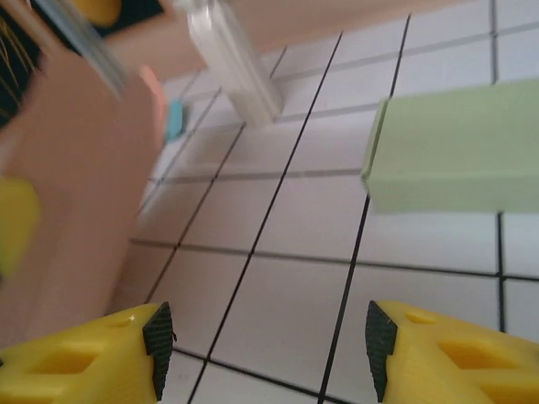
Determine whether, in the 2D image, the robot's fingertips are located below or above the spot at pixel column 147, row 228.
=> below
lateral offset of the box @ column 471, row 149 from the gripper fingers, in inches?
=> 5.9 right
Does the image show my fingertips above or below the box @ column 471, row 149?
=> below
